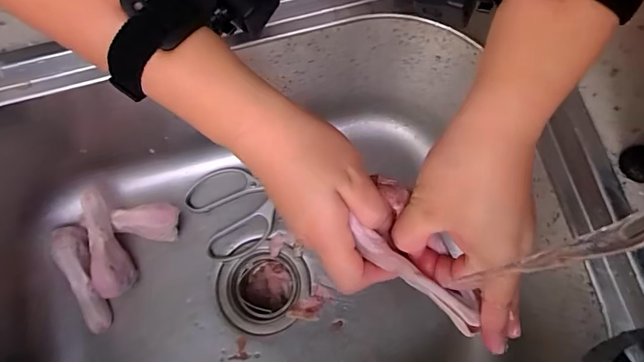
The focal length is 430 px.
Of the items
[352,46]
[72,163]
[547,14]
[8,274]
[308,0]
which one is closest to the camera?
[547,14]

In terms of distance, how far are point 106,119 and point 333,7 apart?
35.4cm

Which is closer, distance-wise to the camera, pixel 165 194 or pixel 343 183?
pixel 343 183

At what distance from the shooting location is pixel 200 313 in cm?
50.1

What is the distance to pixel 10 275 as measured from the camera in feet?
1.488

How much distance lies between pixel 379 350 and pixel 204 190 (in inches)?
11.05

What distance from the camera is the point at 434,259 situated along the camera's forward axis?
0.272 metres

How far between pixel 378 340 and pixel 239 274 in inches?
7.22

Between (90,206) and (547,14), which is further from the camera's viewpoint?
(90,206)

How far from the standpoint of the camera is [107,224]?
49.0cm

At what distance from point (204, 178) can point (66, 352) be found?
245 mm

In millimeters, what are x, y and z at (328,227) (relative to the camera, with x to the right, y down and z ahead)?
(4, 26, 237)

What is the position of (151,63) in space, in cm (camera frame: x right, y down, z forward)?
(-9.1, -6.3, 22.6)

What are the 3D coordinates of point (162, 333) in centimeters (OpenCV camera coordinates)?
(-18.8, 18.0, 50.2)

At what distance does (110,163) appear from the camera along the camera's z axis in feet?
1.763

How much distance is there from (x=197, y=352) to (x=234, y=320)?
0.177ft

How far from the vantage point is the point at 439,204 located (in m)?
0.235

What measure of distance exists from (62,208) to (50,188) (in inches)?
1.41

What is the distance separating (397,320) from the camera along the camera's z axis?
0.482 metres

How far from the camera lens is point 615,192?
0.302 m

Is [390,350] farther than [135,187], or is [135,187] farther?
[135,187]

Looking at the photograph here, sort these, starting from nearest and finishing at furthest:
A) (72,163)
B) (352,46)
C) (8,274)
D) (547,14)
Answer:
(547,14) → (352,46) → (8,274) → (72,163)

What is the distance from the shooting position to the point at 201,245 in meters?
0.518
